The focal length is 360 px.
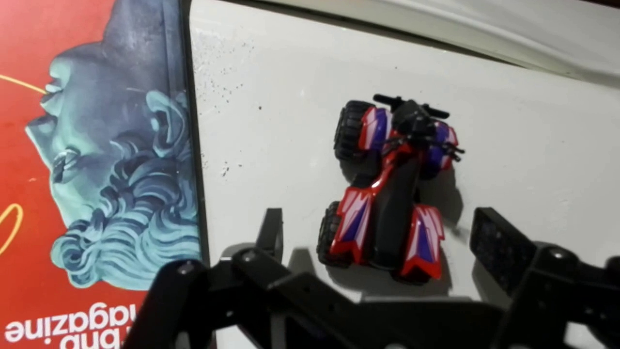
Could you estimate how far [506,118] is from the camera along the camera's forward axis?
0.665 feet

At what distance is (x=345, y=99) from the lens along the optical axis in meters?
0.197

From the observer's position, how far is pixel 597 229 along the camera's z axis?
0.635 feet

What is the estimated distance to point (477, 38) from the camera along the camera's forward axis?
235mm

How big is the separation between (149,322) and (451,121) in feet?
0.577

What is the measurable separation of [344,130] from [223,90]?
7.6 centimetres

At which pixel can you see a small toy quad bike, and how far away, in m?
(395,213), 0.143 m

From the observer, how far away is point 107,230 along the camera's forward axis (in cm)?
16.6

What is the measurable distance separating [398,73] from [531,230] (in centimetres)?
11.2

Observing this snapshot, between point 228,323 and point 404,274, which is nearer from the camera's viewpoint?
point 228,323

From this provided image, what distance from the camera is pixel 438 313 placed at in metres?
0.091

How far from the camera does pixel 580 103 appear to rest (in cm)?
20.9

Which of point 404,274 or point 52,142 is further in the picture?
point 52,142

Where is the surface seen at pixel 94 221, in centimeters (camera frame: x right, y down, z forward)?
(-10.2, 2.1, 16.7)

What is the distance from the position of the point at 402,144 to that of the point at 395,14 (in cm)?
13.1

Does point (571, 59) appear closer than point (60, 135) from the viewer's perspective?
No

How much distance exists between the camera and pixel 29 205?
0.166 metres

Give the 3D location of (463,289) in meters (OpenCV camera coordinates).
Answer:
(0.078, 0.058, 0.182)
